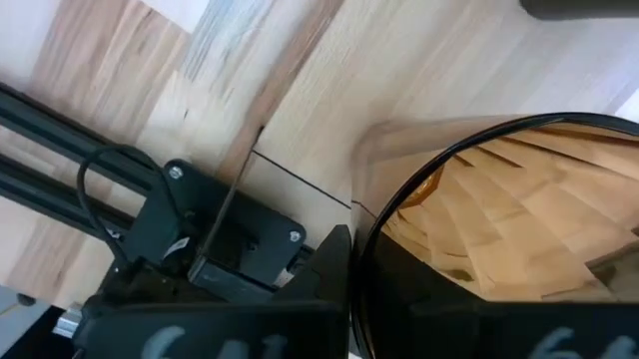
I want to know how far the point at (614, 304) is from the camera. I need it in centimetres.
3.5 centimetres
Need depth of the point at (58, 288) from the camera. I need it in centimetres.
29.9 centimetres
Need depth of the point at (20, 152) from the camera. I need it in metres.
0.241 metres
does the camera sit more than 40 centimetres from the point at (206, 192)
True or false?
False
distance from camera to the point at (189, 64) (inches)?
9.3 inches
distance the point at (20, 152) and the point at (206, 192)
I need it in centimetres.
14.1 centimetres
